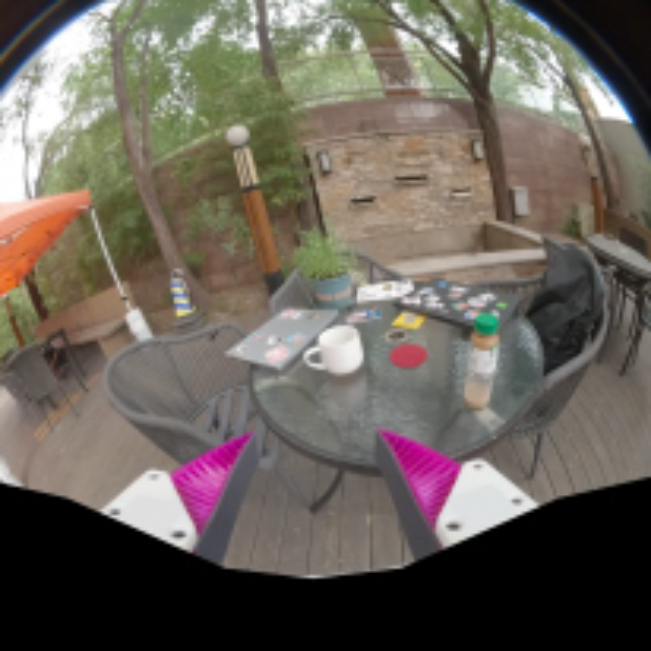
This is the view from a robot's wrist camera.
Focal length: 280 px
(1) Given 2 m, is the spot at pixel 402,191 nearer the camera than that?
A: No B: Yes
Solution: A
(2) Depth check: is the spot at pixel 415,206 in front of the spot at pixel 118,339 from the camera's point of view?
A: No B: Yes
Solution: A
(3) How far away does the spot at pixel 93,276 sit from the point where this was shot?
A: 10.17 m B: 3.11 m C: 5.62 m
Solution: B
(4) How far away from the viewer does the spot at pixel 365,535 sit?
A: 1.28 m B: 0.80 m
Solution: B
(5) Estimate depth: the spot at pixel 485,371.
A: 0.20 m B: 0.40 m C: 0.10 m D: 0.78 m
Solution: B
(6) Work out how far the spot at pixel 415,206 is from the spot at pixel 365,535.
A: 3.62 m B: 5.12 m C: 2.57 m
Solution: A
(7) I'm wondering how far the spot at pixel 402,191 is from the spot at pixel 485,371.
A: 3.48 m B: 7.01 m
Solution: A
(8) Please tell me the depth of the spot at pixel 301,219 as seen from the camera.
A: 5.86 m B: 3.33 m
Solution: B
